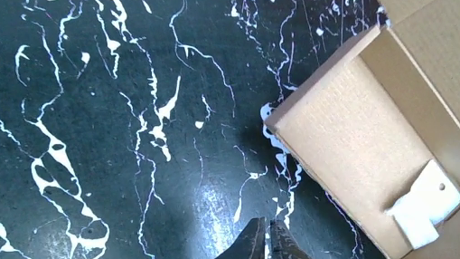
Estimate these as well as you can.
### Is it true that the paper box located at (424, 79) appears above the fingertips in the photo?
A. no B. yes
B.

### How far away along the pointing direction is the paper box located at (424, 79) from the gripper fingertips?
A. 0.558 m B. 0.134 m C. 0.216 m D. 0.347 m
B.

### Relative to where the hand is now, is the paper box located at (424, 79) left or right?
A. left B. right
B.

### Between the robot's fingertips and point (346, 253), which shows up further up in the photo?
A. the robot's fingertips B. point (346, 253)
A.

